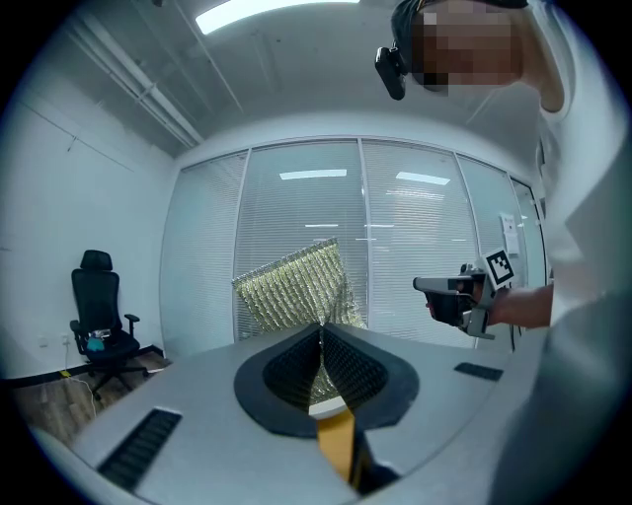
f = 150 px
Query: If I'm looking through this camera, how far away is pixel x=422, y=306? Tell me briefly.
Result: From the viewpoint of this photo, pixel x=422, y=306 is 1007 mm away.
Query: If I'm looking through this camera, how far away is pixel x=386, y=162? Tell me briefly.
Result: Pixel x=386, y=162 lies at roughly 1206 mm from the camera.
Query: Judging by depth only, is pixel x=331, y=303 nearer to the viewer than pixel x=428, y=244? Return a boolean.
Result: true
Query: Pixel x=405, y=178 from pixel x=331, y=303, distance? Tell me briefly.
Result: In the real scene, pixel x=405, y=178 and pixel x=331, y=303 are separated by 1488 mm, point to point.
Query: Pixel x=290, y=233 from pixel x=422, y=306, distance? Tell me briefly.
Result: The 3D distance between pixel x=290, y=233 and pixel x=422, y=306 comes to 1213 mm.
